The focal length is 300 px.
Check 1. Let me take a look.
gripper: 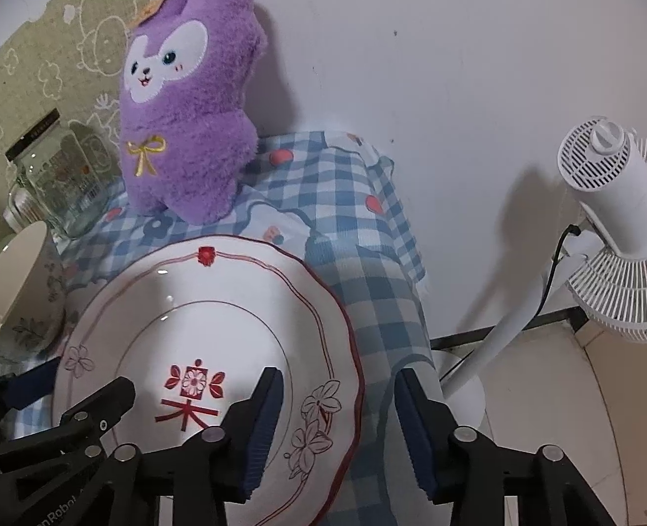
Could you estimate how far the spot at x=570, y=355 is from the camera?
78.2 centimeters

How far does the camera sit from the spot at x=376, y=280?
17.0 centimeters

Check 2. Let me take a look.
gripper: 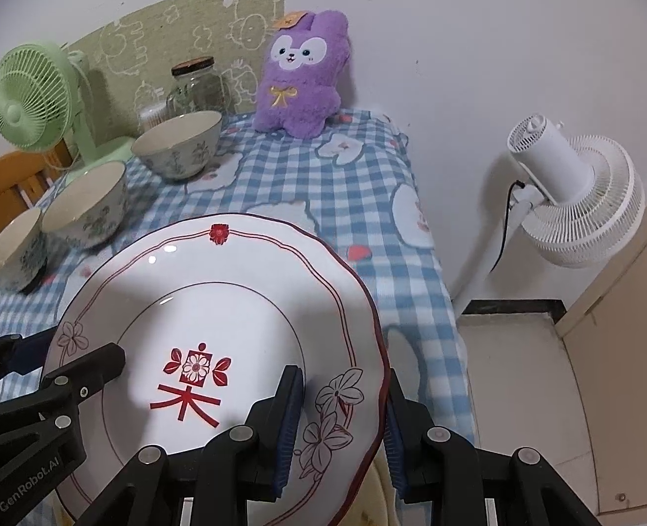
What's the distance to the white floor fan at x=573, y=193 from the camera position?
37.8 centimeters

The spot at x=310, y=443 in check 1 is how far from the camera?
10.2 centimeters

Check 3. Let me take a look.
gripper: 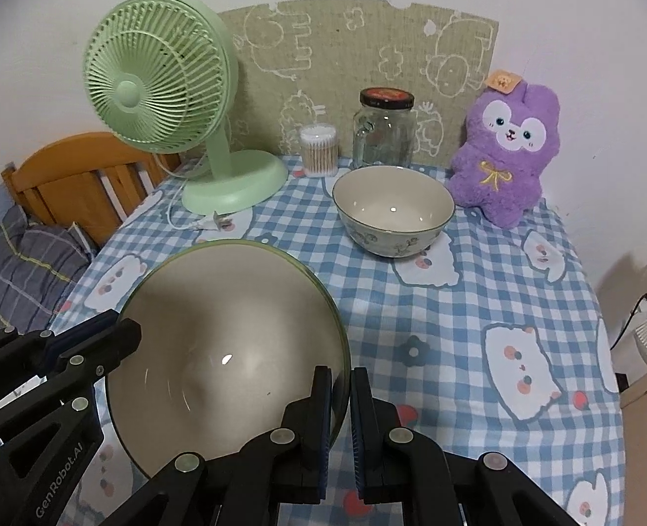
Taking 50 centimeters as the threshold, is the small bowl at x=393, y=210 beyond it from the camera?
no

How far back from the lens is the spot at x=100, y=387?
23.1 centimeters

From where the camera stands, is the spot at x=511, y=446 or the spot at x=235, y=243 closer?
the spot at x=235, y=243

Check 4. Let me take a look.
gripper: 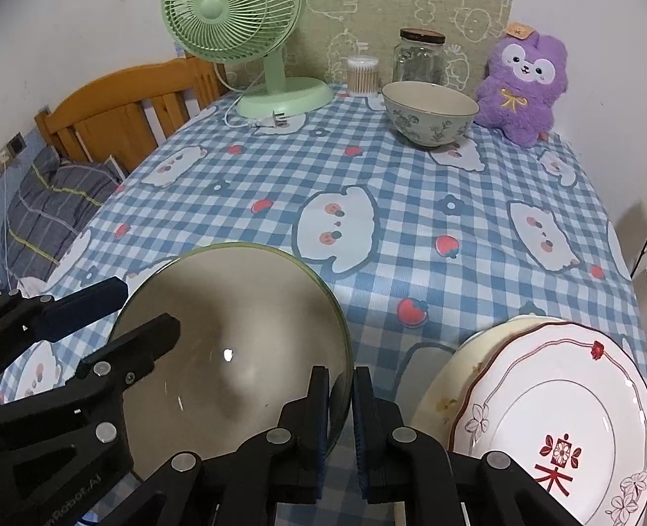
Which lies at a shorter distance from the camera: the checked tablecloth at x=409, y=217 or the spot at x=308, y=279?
the spot at x=308, y=279

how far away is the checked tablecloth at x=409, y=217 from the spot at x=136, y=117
82.8 centimeters

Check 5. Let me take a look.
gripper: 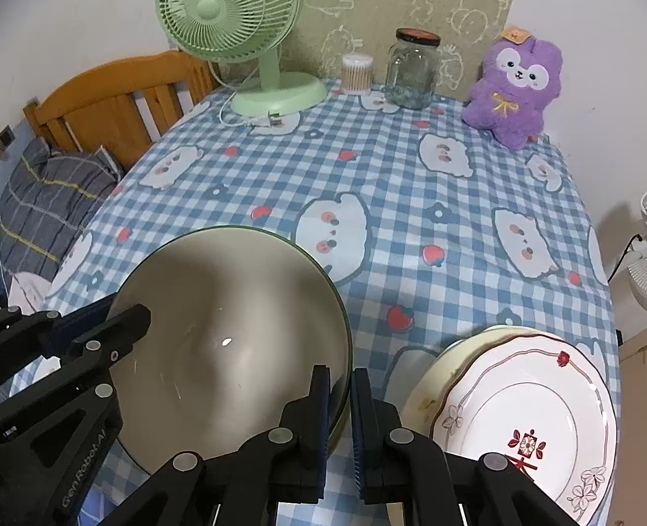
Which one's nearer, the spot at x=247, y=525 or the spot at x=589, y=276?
the spot at x=247, y=525

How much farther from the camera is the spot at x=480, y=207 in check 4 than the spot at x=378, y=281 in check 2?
4.6 centimeters

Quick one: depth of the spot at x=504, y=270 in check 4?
23.9 centimeters

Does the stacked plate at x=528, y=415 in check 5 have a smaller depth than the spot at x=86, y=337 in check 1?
no

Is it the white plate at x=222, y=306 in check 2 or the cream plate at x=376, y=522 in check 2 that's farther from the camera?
the white plate

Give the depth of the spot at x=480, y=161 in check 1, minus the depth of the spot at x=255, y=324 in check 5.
20.6 centimeters

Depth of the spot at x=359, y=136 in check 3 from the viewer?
37.7 centimeters

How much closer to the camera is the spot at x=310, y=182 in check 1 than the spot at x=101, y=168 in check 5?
50.8 centimeters

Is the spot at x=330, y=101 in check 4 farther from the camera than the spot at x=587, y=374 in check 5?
yes

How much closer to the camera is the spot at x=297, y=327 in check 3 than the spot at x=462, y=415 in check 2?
2.3 centimeters

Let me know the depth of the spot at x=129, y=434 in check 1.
12.3 centimeters

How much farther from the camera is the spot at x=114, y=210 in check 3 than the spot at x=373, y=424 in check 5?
63.5 centimeters

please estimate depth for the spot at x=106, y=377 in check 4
8.0 centimeters

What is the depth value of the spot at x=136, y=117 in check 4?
67.9 centimeters

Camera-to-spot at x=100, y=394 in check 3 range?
22.5 centimeters

